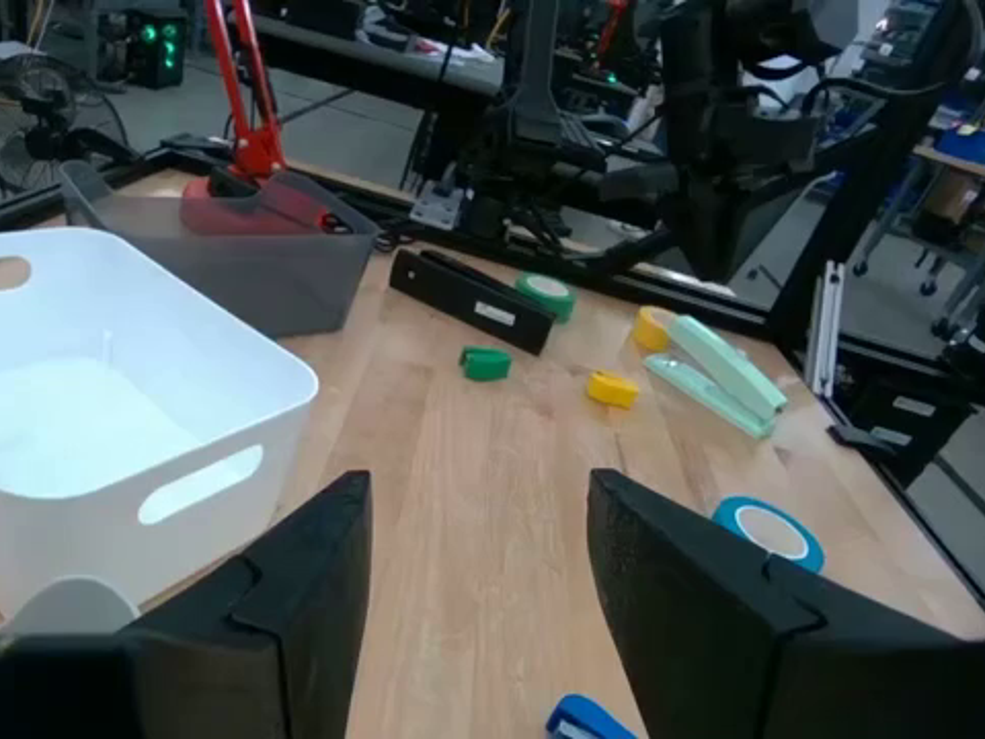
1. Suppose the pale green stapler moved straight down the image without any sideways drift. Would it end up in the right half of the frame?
yes
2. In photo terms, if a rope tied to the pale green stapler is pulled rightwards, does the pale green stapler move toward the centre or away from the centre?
away from the centre
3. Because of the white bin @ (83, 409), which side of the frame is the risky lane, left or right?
left
